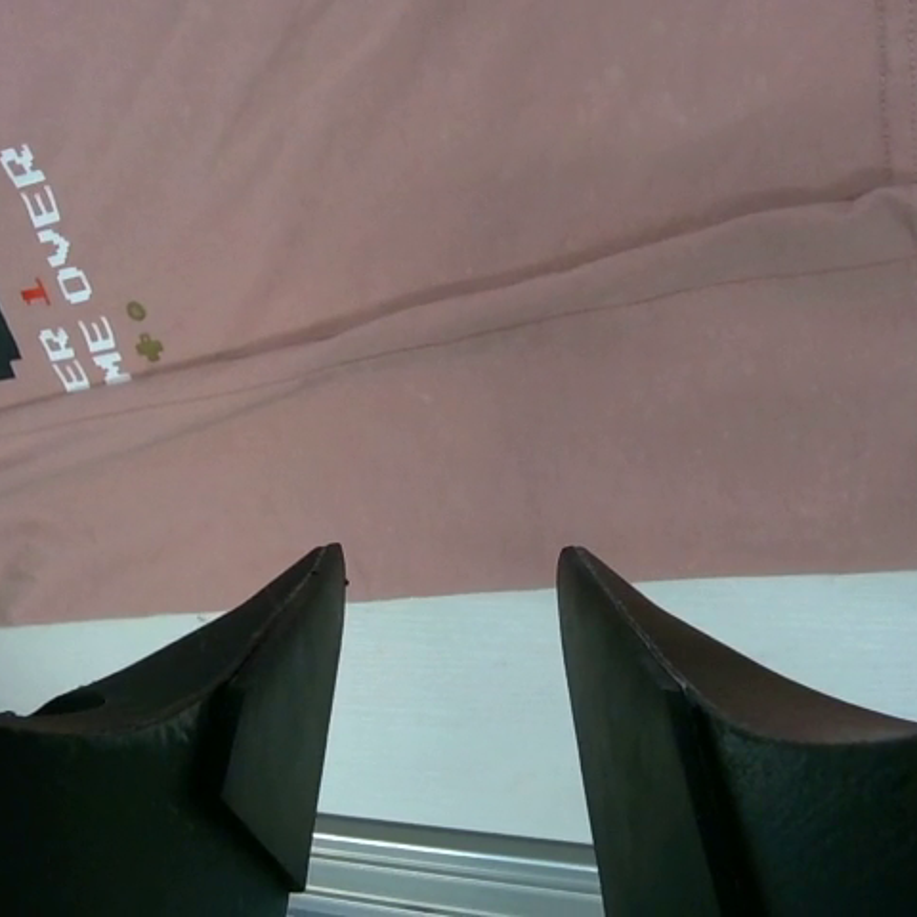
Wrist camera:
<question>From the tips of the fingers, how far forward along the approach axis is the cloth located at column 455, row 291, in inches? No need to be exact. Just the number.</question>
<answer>4</answer>
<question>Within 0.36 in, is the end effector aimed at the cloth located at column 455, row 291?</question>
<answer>No.</answer>
